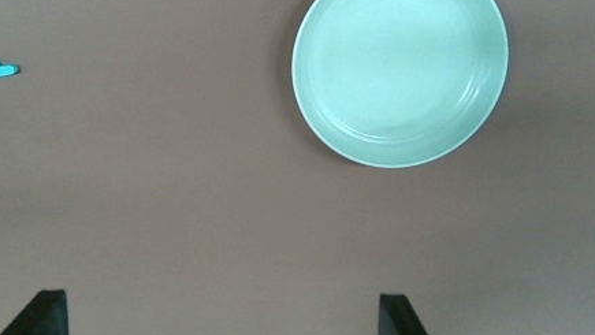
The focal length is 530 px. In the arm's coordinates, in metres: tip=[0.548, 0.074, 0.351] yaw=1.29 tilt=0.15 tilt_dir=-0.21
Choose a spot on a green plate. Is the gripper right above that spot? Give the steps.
Green plate: pixel (401, 49)
Where the gripper would land: (243, 76)
Error right in the image ≈ 0.149 m
Error up in the image ≈ 0.024 m
Image right, in the arm's axes = (cos(yaw), sin(yaw)) = (cos(1.29), sin(1.29)) = (0.277, 0.961)
Image up, in the arm's axes = (-sin(yaw), cos(yaw)) = (-0.961, 0.277)
Move = error right × image right + error up × image up = 0.149 × (0.277, 0.961) + 0.024 × (-0.961, 0.277) = (0.018, 0.150) m
Target = tip + move = (0.548, 0.074) + (0.018, 0.150) = (0.566, 0.224) m
Length of the move = √(0.018² + 0.150²) = 0.151 m
Lined up (within 0.02 m)? 0.151 ≥ 0.02, so no
